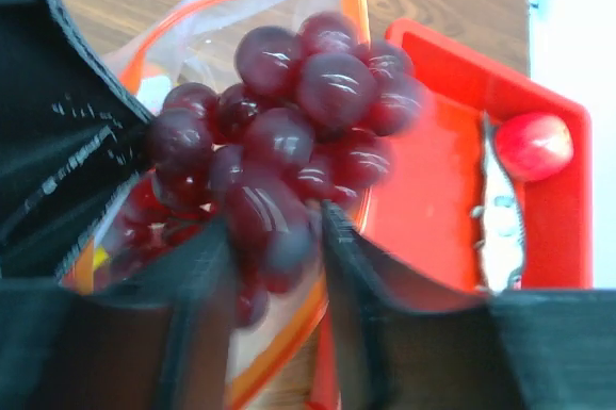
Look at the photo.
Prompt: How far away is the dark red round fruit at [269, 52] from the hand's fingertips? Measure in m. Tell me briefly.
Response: Estimated at 0.057 m.

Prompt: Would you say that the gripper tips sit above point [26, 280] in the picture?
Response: Yes.

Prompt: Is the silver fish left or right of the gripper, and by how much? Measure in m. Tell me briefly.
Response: Looks like 0.237 m right.

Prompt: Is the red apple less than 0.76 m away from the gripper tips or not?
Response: Yes

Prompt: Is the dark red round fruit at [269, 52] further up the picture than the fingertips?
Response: Yes.

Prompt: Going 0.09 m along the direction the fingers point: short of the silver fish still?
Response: Yes

